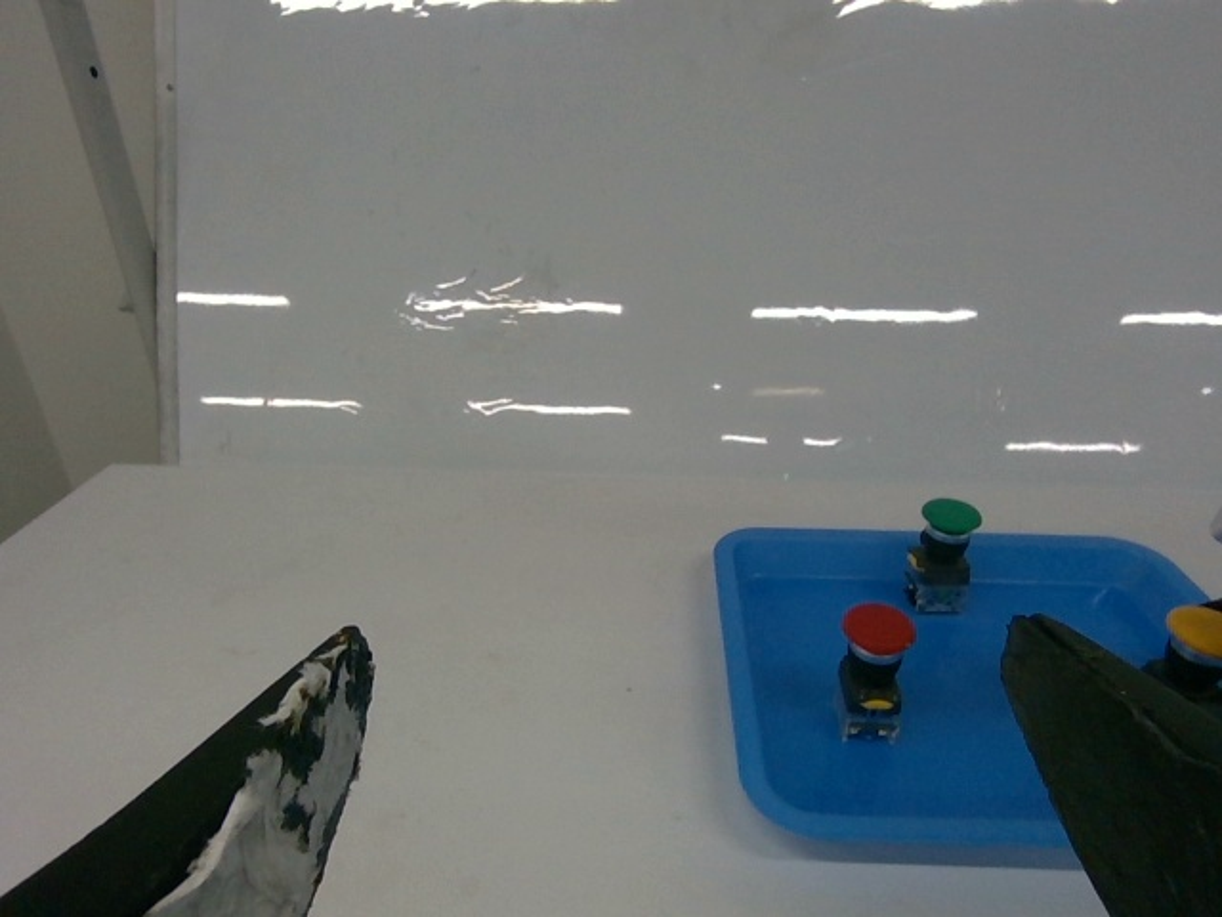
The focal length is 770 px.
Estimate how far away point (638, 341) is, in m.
0.714
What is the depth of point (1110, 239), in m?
0.681
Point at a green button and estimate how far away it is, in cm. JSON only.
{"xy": [951, 516], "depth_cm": 50.7}
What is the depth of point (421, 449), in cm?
73.5
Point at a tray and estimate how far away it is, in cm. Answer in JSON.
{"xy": [842, 784], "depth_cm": 40.7}
